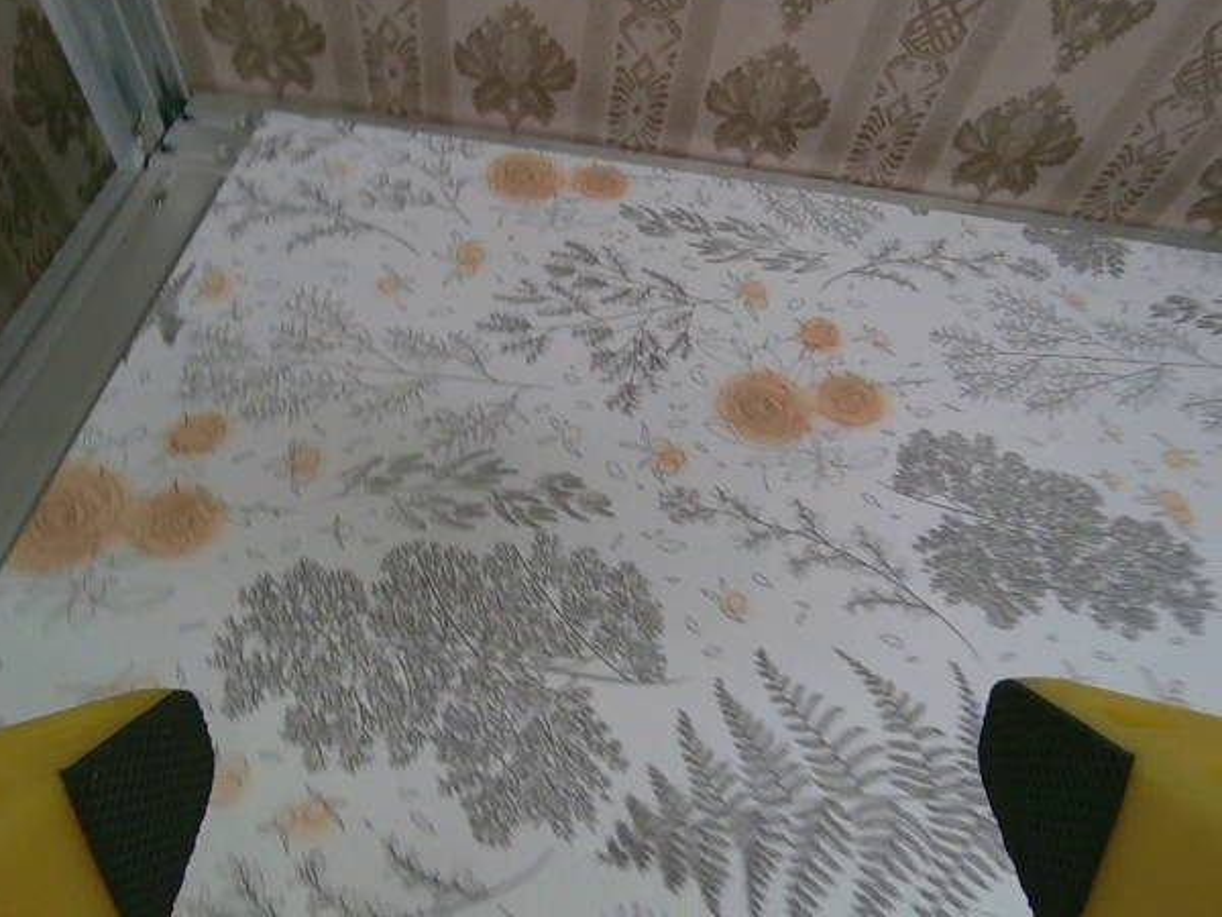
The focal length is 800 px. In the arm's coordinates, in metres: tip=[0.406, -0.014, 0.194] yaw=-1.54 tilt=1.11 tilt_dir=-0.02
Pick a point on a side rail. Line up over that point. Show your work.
Side rail: at (62, 329)
Going straight down, the gripper lands at: (536, 905)
Gap right in the image ≈ -0.216 m
Gap up in the image ≈ 0.218 m
Image right, in the arm's axes = (cos(yaw), sin(yaw)) = (cos(-1.54), sin(-1.54)) = (0.031, -1.000)
Image up, in the arm's axes = (-sin(yaw), cos(yaw)) = (1.000, 0.031)
Move = gap right × image right + gap up × image up = -0.216 × (0.031, -1.000) + 0.218 × (1.000, 0.031) = (0.211, 0.223) m
Target = tip + move = (0.406, -0.014) + (0.211, 0.223) = (0.617, 0.209) m
Length of the move = √(0.211² + 0.223²) = 0.307 m
Lined up to begin with (within 0.02 m)? 0.307 ≥ 0.02, so no
